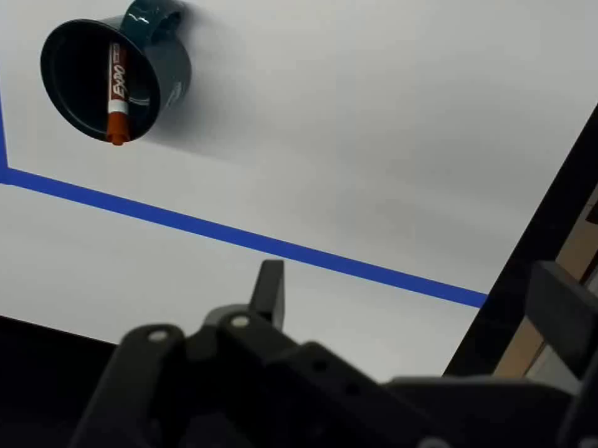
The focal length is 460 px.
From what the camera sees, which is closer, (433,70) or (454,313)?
(433,70)

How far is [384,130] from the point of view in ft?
1.56

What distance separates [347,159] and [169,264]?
10.80 inches

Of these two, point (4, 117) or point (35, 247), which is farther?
point (35, 247)

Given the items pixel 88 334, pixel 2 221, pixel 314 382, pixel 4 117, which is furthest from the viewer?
pixel 88 334

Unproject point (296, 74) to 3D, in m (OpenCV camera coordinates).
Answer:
(-0.002, -0.149, 0.459)

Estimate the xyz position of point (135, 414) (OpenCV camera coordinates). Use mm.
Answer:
(-30, 35, 86)

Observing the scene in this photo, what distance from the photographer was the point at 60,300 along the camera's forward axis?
0.67m

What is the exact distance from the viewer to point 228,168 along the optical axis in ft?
1.71

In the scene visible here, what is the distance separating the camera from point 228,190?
1.757 ft

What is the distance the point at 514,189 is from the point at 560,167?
0.164 feet

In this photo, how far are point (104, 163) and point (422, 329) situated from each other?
17.55 inches

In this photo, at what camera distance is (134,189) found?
0.55 meters

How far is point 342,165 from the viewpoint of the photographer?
50.0 cm

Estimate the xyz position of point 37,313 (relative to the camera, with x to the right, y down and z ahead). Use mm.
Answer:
(-381, 131, 684)

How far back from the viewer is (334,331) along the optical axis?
0.62 metres

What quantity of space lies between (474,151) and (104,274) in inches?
19.43

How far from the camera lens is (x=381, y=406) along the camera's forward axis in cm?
7.8

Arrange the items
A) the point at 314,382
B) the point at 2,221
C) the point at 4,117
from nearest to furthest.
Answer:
1. the point at 314,382
2. the point at 4,117
3. the point at 2,221

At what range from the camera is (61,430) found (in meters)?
1.12

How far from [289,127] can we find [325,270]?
0.19 m

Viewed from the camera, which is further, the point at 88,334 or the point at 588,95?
the point at 88,334

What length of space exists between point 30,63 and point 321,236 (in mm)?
364
